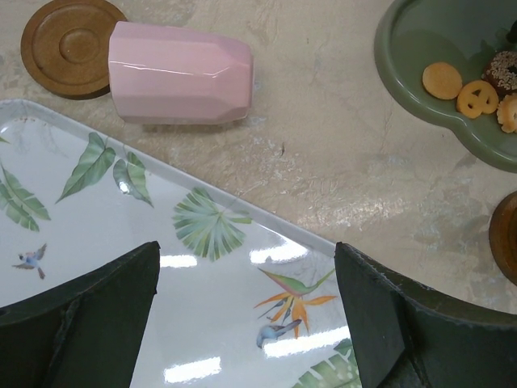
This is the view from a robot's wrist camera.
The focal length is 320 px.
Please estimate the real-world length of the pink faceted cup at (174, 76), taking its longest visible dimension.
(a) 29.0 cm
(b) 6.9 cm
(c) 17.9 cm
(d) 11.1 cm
d
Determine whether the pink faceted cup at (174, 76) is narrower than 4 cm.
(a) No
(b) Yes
a
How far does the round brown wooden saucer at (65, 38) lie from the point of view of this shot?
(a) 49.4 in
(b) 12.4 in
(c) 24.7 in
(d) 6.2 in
b
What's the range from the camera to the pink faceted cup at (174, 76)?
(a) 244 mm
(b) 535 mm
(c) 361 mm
a
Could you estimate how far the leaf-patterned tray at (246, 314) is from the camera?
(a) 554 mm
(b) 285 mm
b
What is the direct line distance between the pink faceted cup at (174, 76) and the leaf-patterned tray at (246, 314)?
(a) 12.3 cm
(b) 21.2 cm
b
